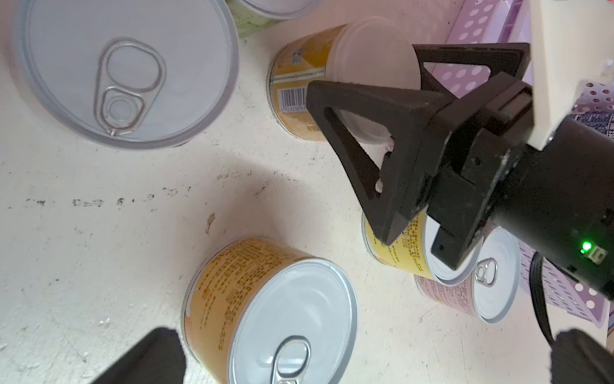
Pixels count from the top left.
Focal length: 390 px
* **the surface at <29, 366> depth value:** 204 millimetres
* **depth of the surface at <533, 199>:** 159 millimetres
* **far object the surface at <16, 142> vs the surface at <145, 180>:** the surface at <145, 180>
